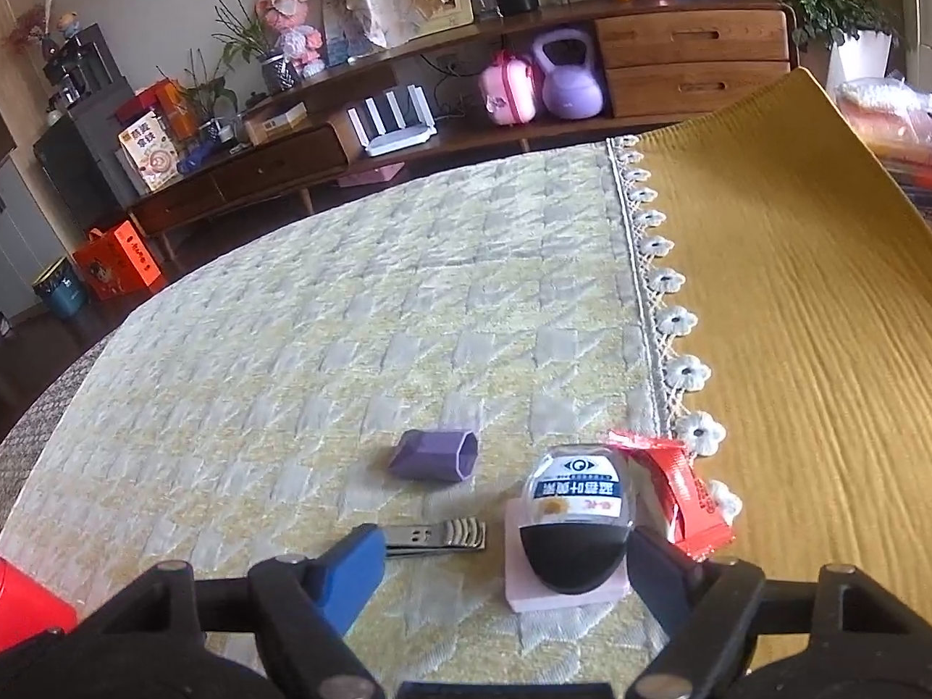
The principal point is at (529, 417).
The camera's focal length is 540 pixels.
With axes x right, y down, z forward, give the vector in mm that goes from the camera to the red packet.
(60, 32, 168)
